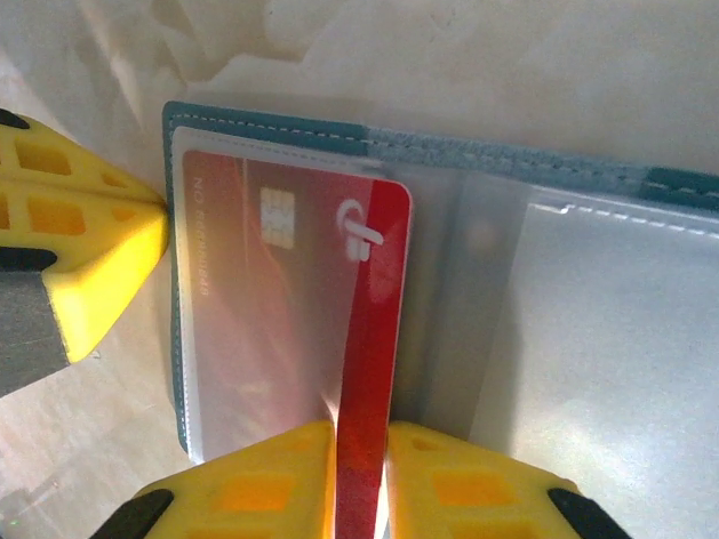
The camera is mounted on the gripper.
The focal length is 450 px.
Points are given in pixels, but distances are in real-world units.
What is the distance between the spot at pixel column 521, row 394 and the spot at pixel column 382, row 107, measured point to point?
Answer: About 0.058 m
How far does the camera sit from the spot at pixel column 237, row 280?
Answer: About 0.102 m
What is the depth value of the spot at pixel column 65, row 240?
Answer: About 0.090 m
Estimate the real-world distance between the spot at pixel column 65, row 240 and the spot at pixel column 378, row 492.
Answer: About 0.082 m
Say the depth of the spot at pixel column 378, row 492.
Answer: About 0.092 m
In terms of distance from the camera, does the spot at pixel column 521, row 394 exceed the spot at pixel column 39, row 85? Yes or no?
Answer: No
How far away does the spot at pixel column 382, row 107 sit from the point where this was shot?
Answer: About 0.082 m
